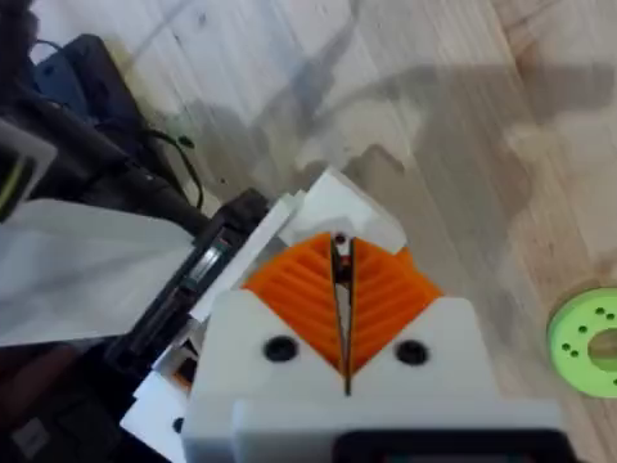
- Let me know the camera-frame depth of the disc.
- The disc has a depth from the camera of 363 millimetres.
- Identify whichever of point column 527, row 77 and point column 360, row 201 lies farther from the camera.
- Of point column 527, row 77 and point column 360, row 201, the more distant from the viewpoint is point column 527, row 77.
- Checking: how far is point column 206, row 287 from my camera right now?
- Seen from the camera, point column 206, row 287 lies at a depth of 223 millimetres.
